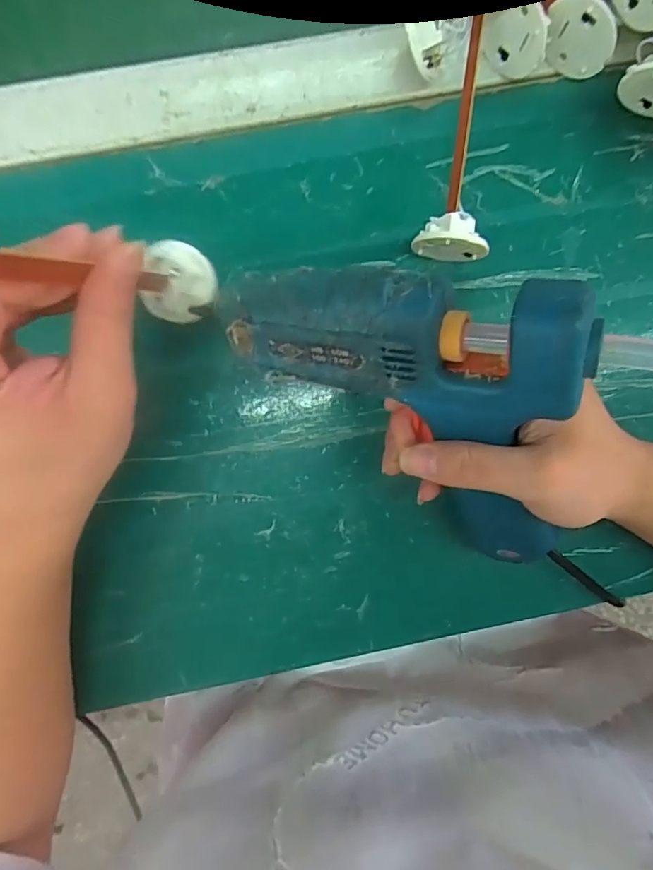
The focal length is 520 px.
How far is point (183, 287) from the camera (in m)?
0.252
